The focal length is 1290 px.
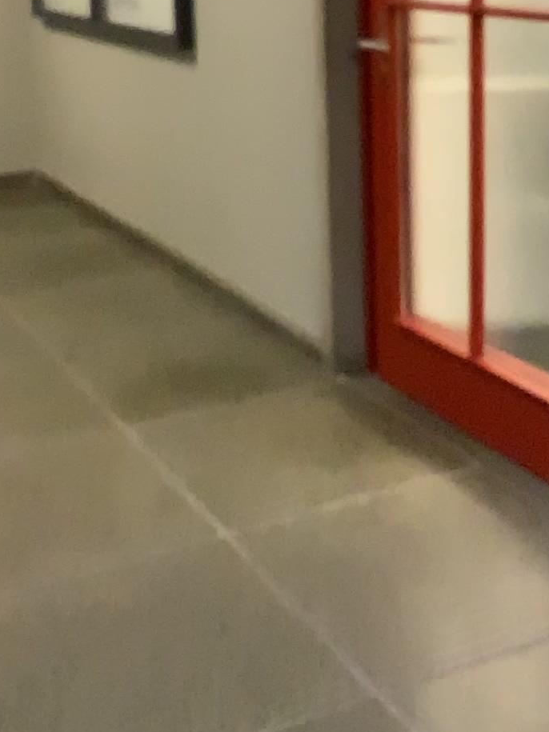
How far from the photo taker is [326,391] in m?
3.78

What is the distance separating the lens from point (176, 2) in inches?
181

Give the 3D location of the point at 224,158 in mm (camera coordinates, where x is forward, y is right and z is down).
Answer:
(4387, -172, -715)

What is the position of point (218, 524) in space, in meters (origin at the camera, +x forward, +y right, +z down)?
(3.03, -0.13, 0.36)

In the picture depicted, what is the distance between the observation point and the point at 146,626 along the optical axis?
2.64 metres

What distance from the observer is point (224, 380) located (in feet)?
12.8

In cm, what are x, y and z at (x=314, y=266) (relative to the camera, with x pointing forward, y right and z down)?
(392, 12, -30)

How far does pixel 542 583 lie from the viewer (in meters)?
2.73

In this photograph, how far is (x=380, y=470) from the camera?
10.7 feet

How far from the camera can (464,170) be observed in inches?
121

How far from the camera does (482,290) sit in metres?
4.08

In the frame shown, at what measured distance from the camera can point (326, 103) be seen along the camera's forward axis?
12.1ft
